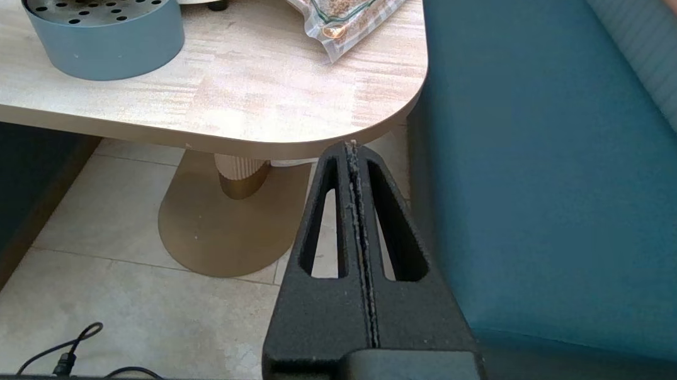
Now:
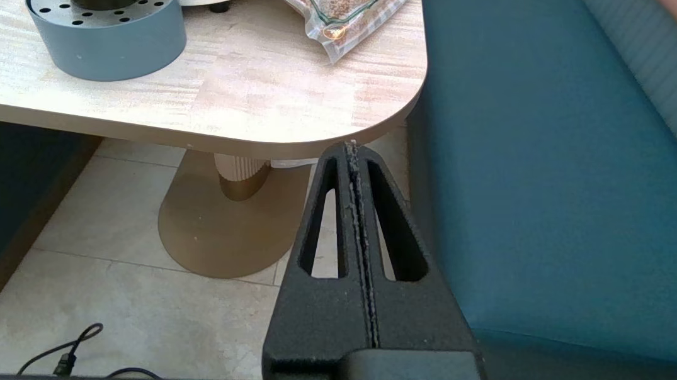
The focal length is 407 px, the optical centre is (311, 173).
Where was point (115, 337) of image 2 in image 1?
[115, 336]
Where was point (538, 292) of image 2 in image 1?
[539, 292]
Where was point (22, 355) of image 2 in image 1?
[22, 354]
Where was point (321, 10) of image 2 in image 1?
[321, 8]
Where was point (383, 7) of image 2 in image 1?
[384, 5]
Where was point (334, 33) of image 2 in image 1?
[333, 31]
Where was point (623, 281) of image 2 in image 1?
[625, 281]
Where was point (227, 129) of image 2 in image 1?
[226, 129]
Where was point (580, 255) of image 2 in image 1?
[582, 254]
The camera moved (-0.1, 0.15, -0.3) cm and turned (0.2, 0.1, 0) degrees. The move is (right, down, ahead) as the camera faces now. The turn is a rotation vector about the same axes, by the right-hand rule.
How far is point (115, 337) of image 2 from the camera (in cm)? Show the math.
Match in image 1: (115, 336)
Lens distortion: small
Corrected for the turn = (115, 336) rotated by (-0.2, -0.1, 0) degrees = (114, 338)
Parallax in x = 114 - 115 = -1 px, too small to triangulate
Estimated depth ≈ 85.1 cm
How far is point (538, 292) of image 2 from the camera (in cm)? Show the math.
Match in image 1: (539, 292)
Lens distortion: small
Corrected for the turn = (539, 292) rotated by (-0.2, -0.1, 0) degrees = (538, 293)
Parallax in y = 293 - 292 = 1 px, too small to triangulate
Estimated depth ≈ 51.7 cm
